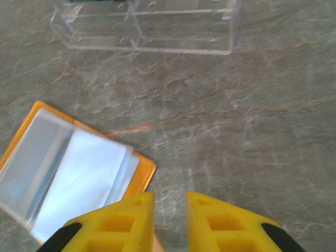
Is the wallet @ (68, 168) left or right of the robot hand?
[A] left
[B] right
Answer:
A
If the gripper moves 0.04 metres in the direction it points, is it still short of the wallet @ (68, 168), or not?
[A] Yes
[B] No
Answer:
A
